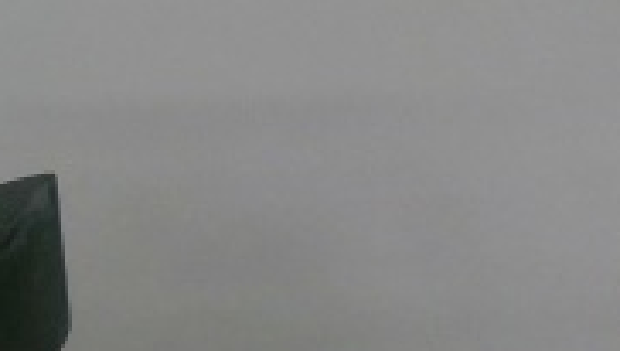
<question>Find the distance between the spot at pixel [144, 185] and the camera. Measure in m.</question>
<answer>0.167 m</answer>
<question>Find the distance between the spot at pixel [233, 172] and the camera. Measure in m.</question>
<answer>0.172 m</answer>
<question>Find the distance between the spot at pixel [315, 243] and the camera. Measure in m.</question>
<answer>0.163 m</answer>
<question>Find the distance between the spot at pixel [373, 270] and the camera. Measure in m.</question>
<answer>0.160 m</answer>
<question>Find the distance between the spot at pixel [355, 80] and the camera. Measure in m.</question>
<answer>0.194 m</answer>
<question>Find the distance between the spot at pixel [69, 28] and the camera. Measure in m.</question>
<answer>0.194 m</answer>
